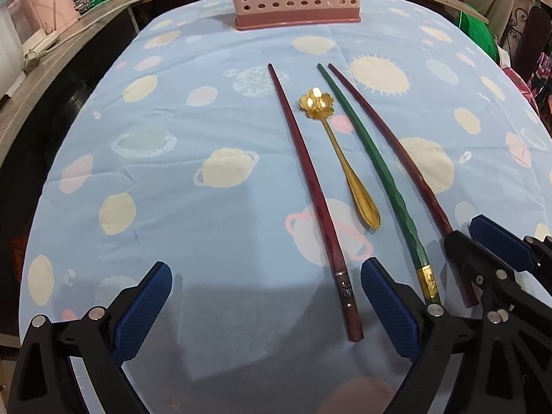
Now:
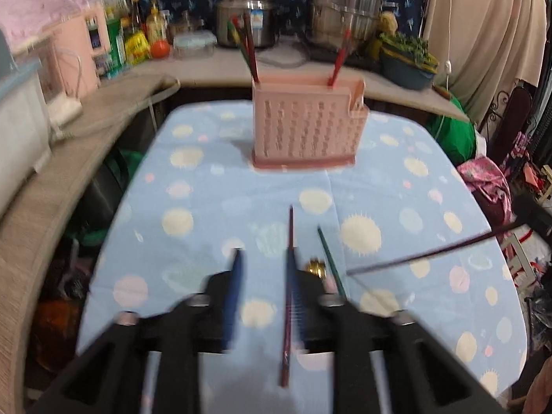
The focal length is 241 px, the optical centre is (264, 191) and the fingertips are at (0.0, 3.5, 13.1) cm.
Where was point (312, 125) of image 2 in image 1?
out of view
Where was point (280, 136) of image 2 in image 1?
out of view
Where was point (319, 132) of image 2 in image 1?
out of view
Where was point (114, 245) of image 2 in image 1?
[71, 134]
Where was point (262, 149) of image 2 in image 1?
[242, 5]
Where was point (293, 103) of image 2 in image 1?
out of view
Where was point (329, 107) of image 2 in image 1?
out of view
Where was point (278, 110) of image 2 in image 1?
out of view
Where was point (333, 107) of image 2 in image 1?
out of view
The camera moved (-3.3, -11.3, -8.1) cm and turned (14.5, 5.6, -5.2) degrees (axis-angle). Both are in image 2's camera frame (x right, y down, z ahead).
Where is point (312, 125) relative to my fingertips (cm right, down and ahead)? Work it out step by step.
Match in image 1: out of view, so can't triangulate
Depth ~ 34.3 cm
Right of the camera ~ 7.1 cm
Down from the camera ~ -9.7 cm
From the fingertips = (right, down, depth) - fingertips = (7.1, -9.7, 34.3) - (0.0, 3.5, 13.1) = (7.1, -13.2, 21.2) cm
If I closed now, would that point be between the fingertips? no
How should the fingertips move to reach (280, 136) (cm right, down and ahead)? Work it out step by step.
Match in image 1: out of view, so can't triangulate
Depth ~ 35.5 cm
Right of the camera = (x - centre x) * depth / focal length = (280 - 264) * 35.5 / 241 = 2.4 cm
Down from the camera = (y - centre y) * depth / focal length = (136 - 191) * 35.5 / 241 = -8.1 cm
From the fingertips = (right, down, depth) - fingertips = (2.4, -8.1, 35.5) - (0.0, 3.5, 13.1) = (2.4, -11.6, 22.4) cm
If I closed now, would that point be between the fingertips? no
